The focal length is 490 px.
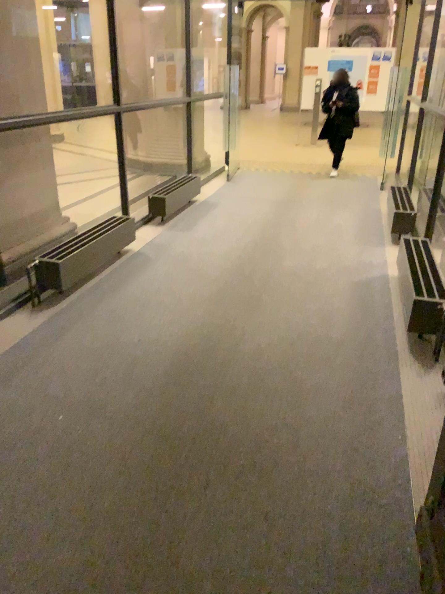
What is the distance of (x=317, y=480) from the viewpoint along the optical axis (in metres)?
1.92

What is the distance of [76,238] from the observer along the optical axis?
3.78 meters

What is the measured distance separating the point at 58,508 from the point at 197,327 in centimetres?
148

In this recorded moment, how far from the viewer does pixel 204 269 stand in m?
3.97

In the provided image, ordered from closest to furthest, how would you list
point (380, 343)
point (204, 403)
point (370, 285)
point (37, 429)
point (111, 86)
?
point (37, 429) → point (204, 403) → point (380, 343) → point (370, 285) → point (111, 86)

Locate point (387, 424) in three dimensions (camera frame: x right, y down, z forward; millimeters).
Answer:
(749, 606, 2230)

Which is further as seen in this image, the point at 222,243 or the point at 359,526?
the point at 222,243

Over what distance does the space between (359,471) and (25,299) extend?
2.39 metres

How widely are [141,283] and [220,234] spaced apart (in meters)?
1.36

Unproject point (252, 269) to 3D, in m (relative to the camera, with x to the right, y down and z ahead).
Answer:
(0.25, -0.17, 3.99)

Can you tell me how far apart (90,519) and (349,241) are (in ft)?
11.9

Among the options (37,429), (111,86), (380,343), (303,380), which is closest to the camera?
(37,429)

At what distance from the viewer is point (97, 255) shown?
382 cm

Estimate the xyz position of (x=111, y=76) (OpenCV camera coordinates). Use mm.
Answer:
(-954, -1849, 4262)

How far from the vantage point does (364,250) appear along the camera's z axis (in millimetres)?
4473

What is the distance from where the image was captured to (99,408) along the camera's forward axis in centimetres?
231

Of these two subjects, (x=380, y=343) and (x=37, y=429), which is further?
(x=380, y=343)

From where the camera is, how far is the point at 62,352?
2.77 metres

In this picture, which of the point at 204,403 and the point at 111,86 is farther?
the point at 111,86

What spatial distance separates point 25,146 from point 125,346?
1936 mm

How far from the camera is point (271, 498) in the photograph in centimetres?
183

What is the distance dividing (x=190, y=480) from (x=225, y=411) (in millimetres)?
461

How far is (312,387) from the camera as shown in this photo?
8.18 ft
